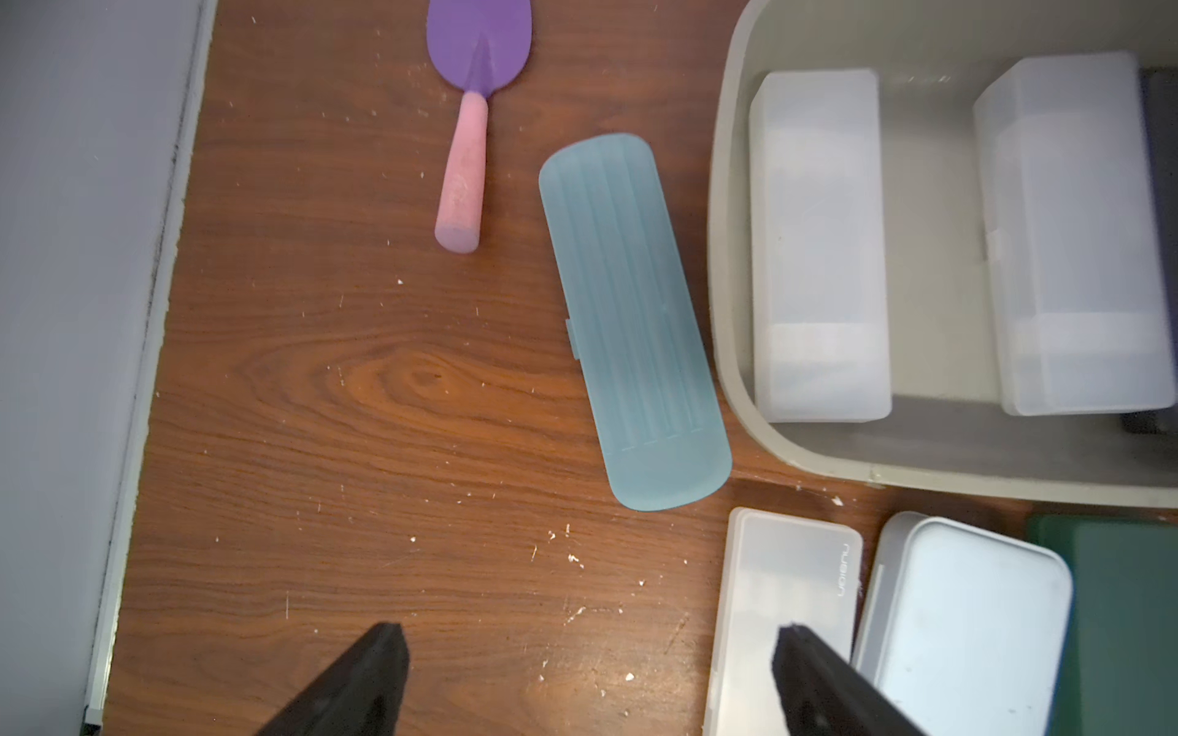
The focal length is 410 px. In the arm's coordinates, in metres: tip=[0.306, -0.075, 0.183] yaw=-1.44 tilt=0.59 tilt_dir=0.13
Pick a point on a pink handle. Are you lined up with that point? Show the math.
Pink handle: pixel (460, 208)
Going straight down, the gripper lands at: (589, 506)
Offset right in the picture ~ -0.077 m
Offset up in the picture ~ 0.171 m
Picture right, in the arm's axes = (cos(yaw), sin(yaw)) = (cos(-1.44), sin(-1.44)) = (0.130, -0.991)
Picture up, in the arm's axes = (-sin(yaw), cos(yaw)) = (0.991, 0.130)
Move = offset right * picture right + offset up * picture up = -0.077 * (0.130, -0.991) + 0.171 * (0.991, 0.130) = (0.159, 0.099) m
Target = tip + move = (0.306, -0.075) + (0.159, 0.099) = (0.465, 0.024) m
Distance to move = sqrt(0.159**2 + 0.099**2) = 0.187 m
Lined up (within 0.02 m)? 0.187 >= 0.02, so no
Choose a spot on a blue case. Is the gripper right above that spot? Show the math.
Blue case: pixel (635, 341)
Going straight down, the gripper lands at: (589, 506)
Offset right in the picture ~ 0.029 m
Offset up in the picture ~ 0.097 m
Picture right, in the arm's axes = (cos(yaw), sin(yaw)) = (cos(-1.44), sin(-1.44)) = (0.130, -0.991)
Picture up, in the arm's axes = (-sin(yaw), cos(yaw)) = (0.991, 0.130)
Move = offset right * picture right + offset up * picture up = 0.029 * (0.130, -0.991) + 0.097 * (0.991, 0.130) = (0.100, -0.016) m
Target = tip + move = (0.306, -0.075) + (0.100, -0.016) = (0.406, -0.091) m
Distance to move = sqrt(0.100**2 + (-0.016)**2) = 0.101 m
Lined up (within 0.02 m)? 0.101 >= 0.02, so no
